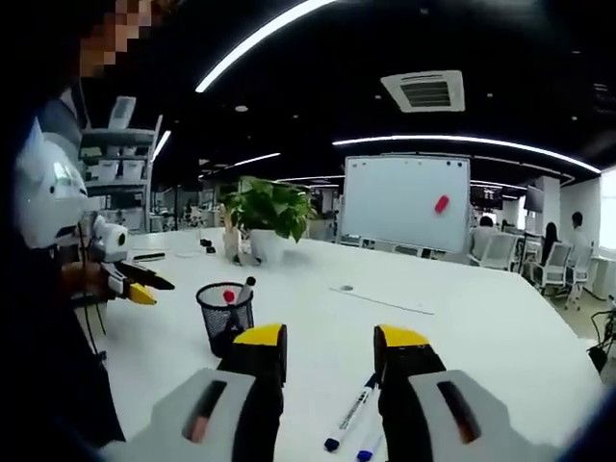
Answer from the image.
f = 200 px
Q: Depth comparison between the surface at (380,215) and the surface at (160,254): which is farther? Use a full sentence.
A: Given the surface at (380,215) and the surface at (160,254), the farther one from the lens is the surface at (380,215).
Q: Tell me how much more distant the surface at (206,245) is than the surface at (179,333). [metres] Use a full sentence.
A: Along the optical axis, the surface at (206,245) is offset behind the surface at (179,333) by 0.731 m.
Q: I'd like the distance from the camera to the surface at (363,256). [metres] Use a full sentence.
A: The z-distance from the camera to the surface at (363,256) is 1.002 m.
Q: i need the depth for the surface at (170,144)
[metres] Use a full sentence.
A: The z-distance from the camera to the surface at (170,144) is 3.862 m.
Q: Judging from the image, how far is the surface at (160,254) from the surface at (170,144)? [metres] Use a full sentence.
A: A straight line from the surface at (160,254) to the surface at (170,144) would be 5.131 m long.
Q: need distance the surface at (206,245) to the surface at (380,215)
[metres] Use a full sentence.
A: The 3D distance between the surface at (206,245) and the surface at (380,215) comes to 1.159 m.
